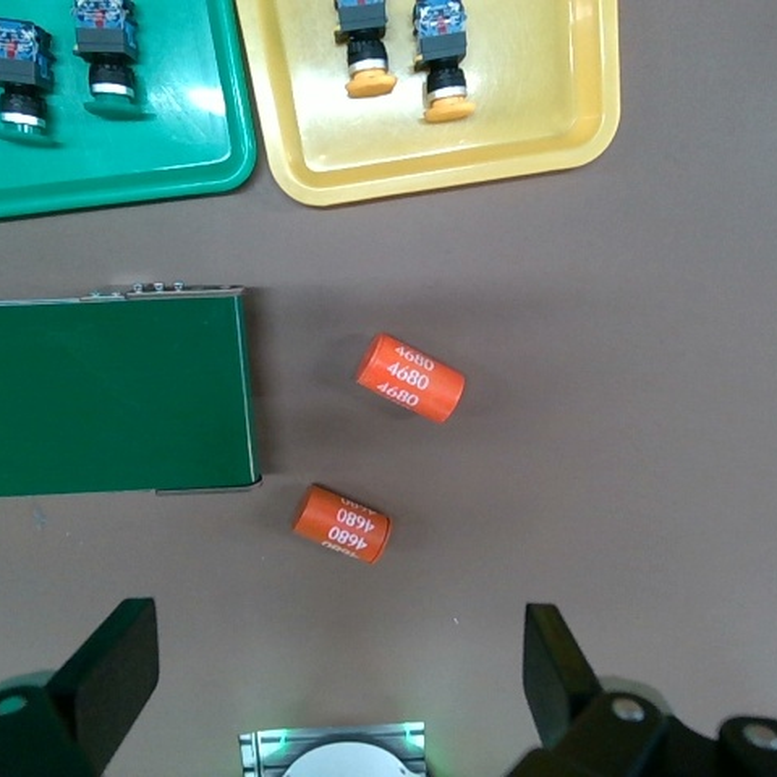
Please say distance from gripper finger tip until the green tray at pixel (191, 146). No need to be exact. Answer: Around 43 cm to the green tray at pixel (191, 146).
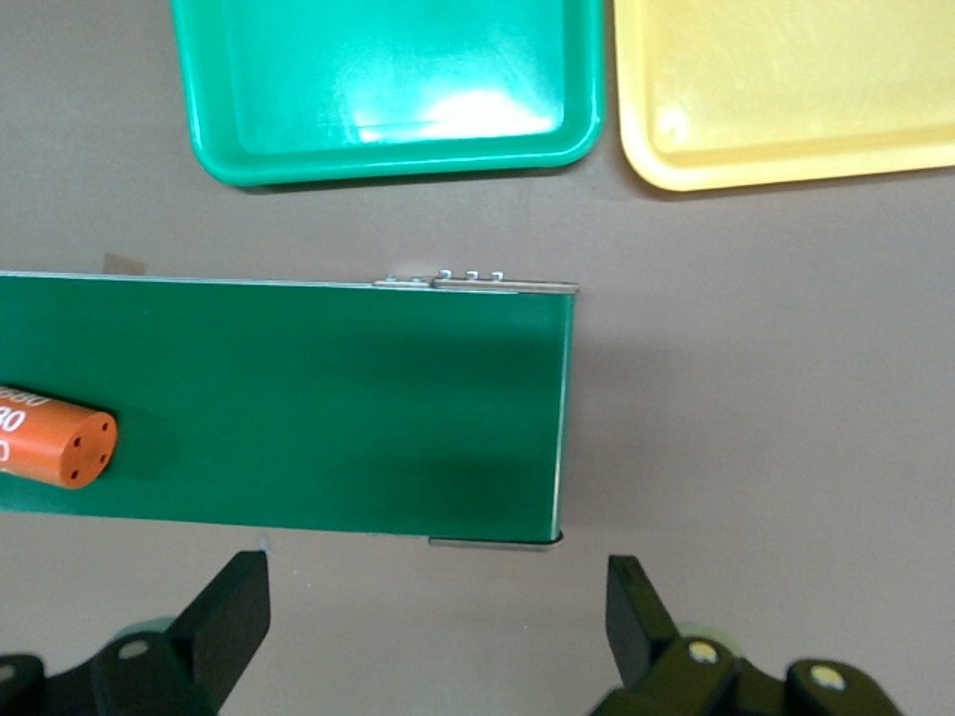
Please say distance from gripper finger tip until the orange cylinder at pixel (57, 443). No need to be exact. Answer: Around 26 cm to the orange cylinder at pixel (57, 443).
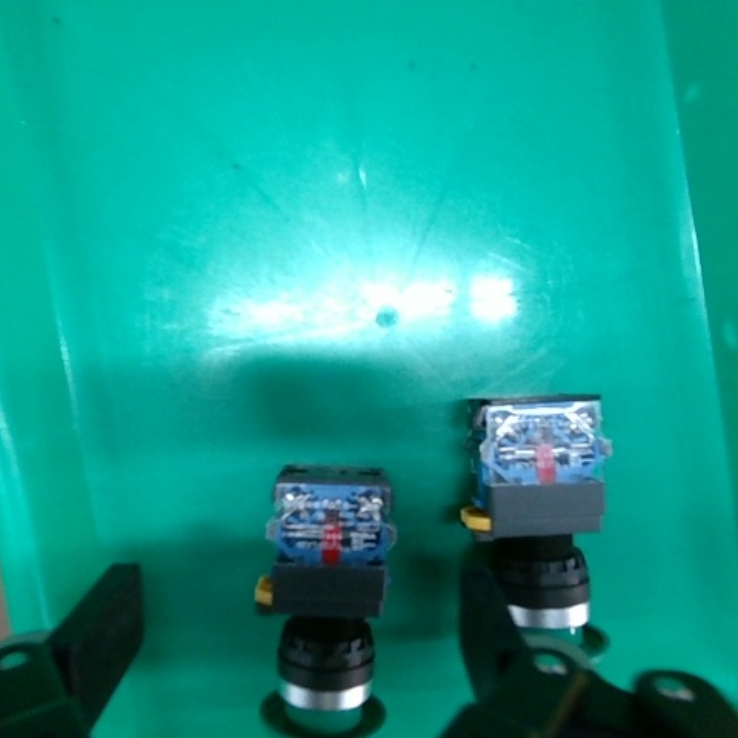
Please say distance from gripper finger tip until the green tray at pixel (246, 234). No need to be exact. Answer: Around 11 cm to the green tray at pixel (246, 234).
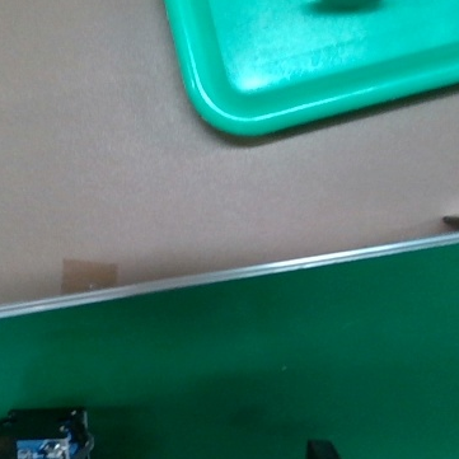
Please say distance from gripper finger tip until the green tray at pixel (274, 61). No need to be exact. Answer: Around 19 cm to the green tray at pixel (274, 61).
